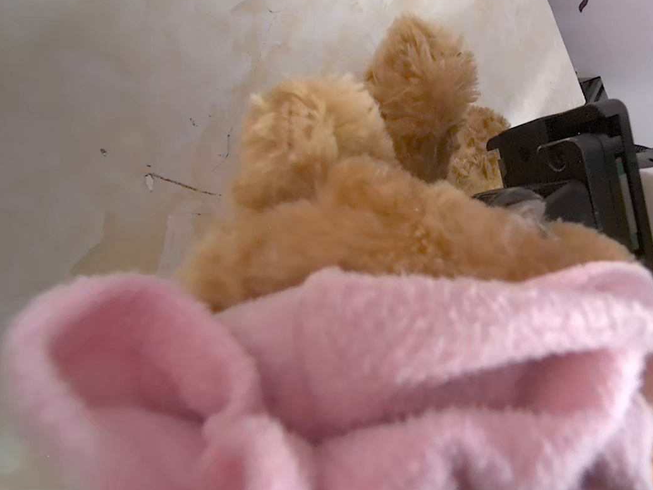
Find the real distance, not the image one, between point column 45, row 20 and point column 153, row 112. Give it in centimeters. 5.0 cm
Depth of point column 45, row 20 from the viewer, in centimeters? 20.9 cm
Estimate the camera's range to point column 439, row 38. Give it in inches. 5.5 in
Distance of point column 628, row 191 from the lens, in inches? 4.8 in
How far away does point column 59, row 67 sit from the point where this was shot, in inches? 8.3 in
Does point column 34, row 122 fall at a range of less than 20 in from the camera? yes
